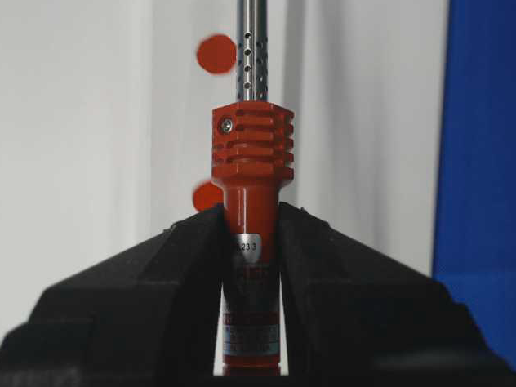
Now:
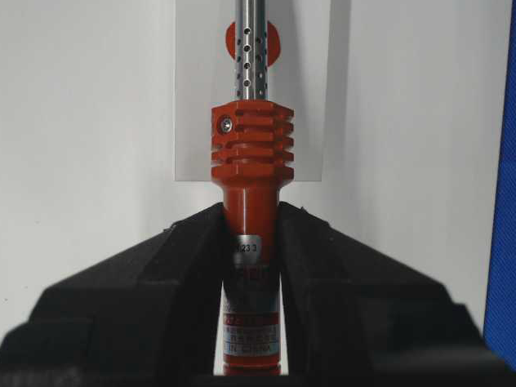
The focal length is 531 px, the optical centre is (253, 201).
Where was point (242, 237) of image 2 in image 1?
moved
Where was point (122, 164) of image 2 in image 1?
hidden
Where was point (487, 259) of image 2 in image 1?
hidden
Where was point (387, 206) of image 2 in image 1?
hidden
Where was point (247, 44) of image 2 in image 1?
moved
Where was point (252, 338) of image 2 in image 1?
moved
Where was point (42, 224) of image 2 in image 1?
hidden
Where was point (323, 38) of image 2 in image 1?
hidden
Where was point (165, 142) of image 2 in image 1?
hidden
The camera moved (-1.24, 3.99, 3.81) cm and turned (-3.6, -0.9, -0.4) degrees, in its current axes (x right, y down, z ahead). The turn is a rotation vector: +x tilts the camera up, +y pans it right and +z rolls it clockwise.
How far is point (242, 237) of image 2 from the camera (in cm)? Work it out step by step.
Match in image 1: it moved, so can't triangulate
Estimated depth ≈ 14.8 cm
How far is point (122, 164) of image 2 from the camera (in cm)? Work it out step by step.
Match in image 1: hidden, so can't triangulate
Estimated depth ≈ 20.0 cm
